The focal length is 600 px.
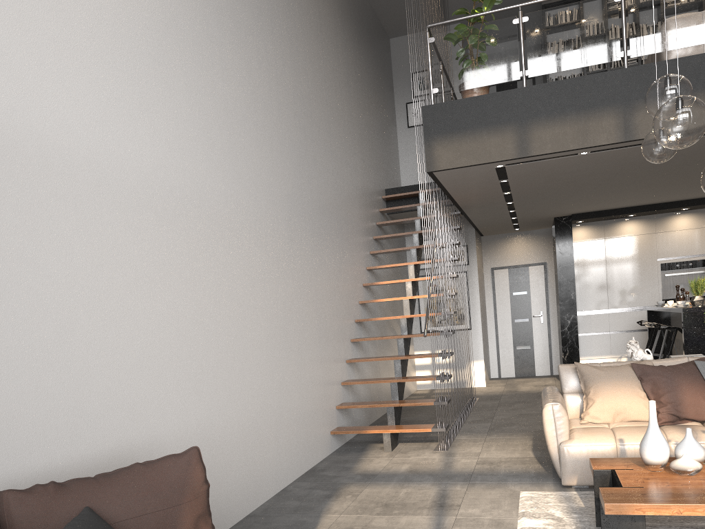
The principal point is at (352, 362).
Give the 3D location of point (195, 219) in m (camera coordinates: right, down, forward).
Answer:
(-1.02, -0.94, 3.94)

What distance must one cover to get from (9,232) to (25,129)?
19.3 inches

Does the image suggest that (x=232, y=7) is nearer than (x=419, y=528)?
No

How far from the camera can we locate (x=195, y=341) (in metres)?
3.85

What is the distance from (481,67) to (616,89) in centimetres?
118

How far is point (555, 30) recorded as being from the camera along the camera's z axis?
5.27 meters

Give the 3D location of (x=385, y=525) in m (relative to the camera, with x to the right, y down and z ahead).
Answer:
(0.22, 1.06, 3.91)

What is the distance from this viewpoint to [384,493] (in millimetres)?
4609

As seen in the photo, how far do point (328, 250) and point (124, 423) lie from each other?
3.73 meters

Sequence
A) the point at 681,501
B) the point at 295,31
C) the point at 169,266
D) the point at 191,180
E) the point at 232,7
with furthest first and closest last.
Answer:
the point at 295,31 → the point at 232,7 → the point at 191,180 → the point at 169,266 → the point at 681,501

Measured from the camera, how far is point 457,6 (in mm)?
9234

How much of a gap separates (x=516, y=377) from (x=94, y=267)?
30.1 ft

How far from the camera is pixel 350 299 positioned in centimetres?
708

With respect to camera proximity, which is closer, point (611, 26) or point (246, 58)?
point (246, 58)

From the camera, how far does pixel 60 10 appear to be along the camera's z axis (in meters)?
2.88

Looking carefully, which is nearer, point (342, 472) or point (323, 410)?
point (342, 472)

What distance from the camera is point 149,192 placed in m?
3.48

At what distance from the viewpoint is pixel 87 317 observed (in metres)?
2.93

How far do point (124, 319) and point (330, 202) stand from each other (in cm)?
384

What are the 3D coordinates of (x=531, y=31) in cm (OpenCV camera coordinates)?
(158, -293, 532)

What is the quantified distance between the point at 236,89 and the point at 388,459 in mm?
3412

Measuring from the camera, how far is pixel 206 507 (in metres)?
2.40

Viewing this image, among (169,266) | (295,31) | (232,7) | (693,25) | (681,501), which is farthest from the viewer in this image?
(295,31)
